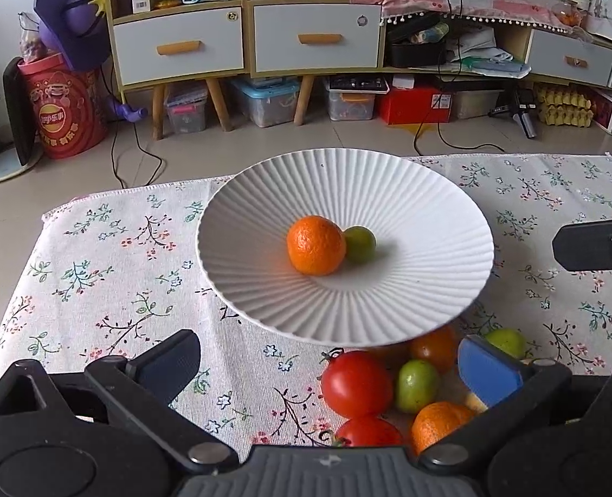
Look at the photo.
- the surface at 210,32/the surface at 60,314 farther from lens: the surface at 210,32
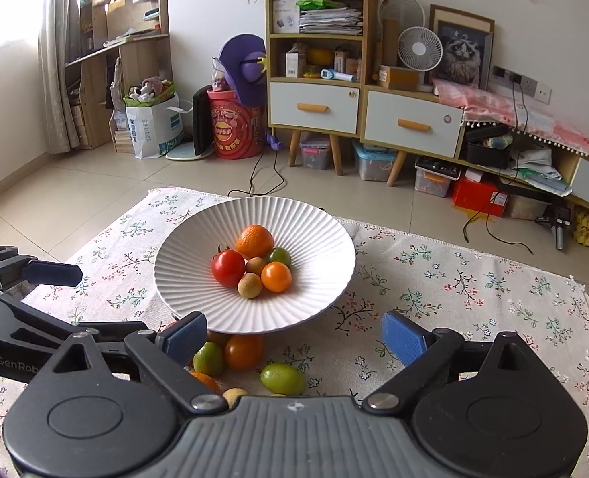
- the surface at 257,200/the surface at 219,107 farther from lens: the surface at 219,107
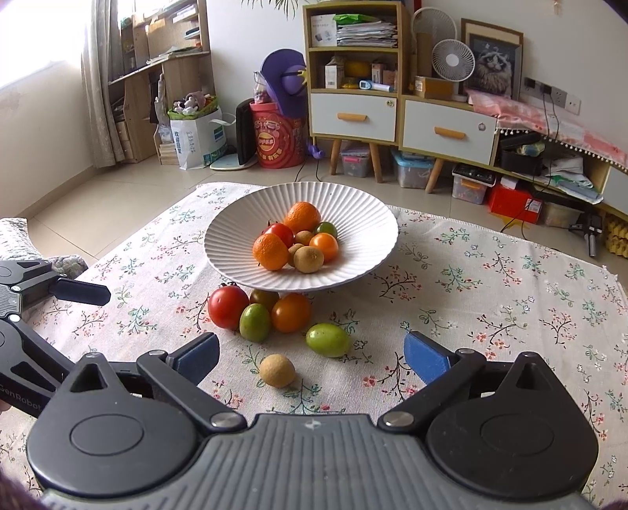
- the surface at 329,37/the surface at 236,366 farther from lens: the surface at 329,37
